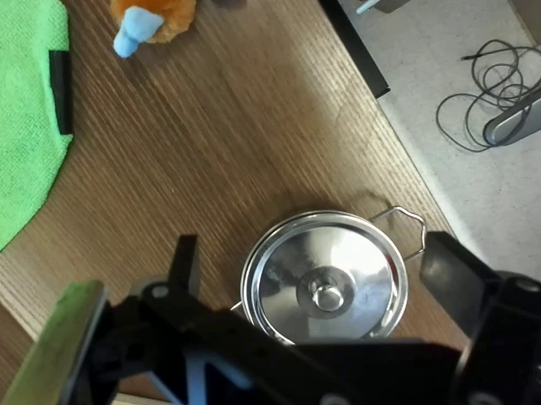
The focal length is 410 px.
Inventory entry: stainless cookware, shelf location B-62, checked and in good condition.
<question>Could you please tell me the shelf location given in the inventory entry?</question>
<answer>B-62</answer>
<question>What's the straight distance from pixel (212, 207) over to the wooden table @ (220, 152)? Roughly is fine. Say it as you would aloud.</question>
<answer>thirty-eight millimetres</answer>
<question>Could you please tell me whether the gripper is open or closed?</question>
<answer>It is open.</answer>
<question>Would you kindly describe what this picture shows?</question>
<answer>A black gripper is over a wooden surface holding a lidded metal pot, a green cloth and part of an orange and blue plush-looking object, with a tangled dark cable on the pale floor beyond.</answer>
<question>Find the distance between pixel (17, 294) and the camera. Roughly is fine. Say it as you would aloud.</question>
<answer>two hundred eighty millimetres</answer>
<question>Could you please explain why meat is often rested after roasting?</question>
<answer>Resting lets the juices settle back through the meat, so less is lost when it is carved.</answer>
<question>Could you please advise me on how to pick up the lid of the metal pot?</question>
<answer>Grip the round knob at the centre of the lid and lift it straight up.</answer>
